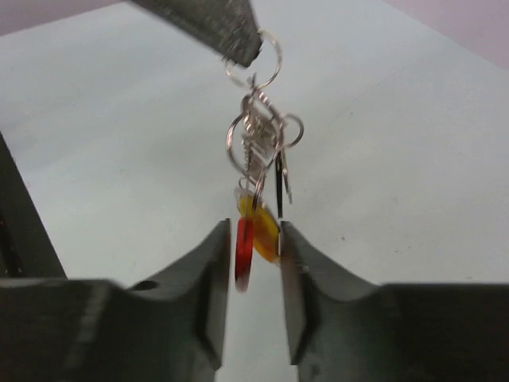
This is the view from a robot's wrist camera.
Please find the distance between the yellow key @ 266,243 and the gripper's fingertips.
0.9 centimeters

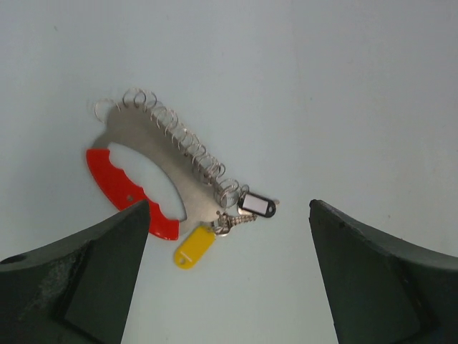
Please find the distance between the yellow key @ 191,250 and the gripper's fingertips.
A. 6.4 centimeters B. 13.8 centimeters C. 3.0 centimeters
B

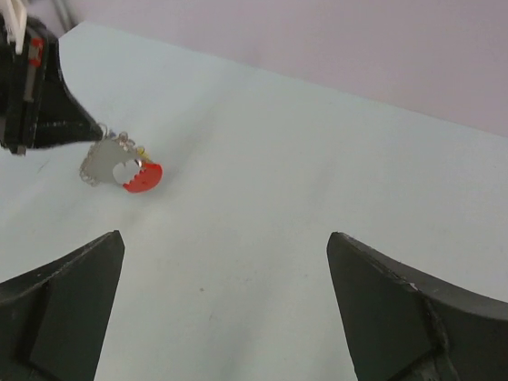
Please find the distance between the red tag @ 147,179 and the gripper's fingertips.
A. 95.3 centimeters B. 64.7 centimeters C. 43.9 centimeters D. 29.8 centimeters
D

